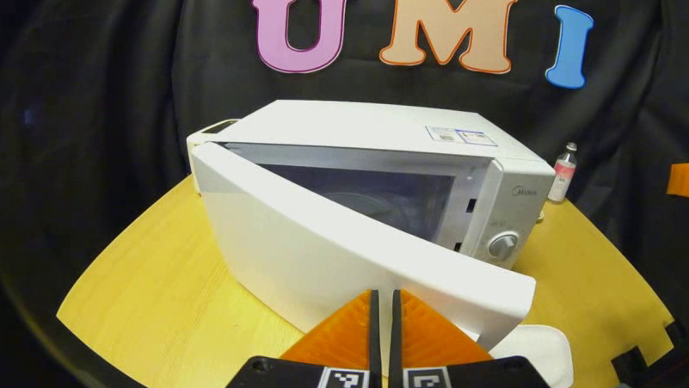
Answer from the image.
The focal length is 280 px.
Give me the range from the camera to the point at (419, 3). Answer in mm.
Its depth is about 482 millimeters.
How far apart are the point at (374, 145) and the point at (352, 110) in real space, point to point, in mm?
My estimate is 158 millimeters.
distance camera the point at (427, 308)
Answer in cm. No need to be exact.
The camera is 12 centimeters from the point at (427, 308).
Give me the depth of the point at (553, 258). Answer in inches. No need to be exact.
The point at (553, 258) sits about 16 inches away.
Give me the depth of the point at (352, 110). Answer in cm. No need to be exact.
Approximately 41 centimeters.
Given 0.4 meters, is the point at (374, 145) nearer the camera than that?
Yes.
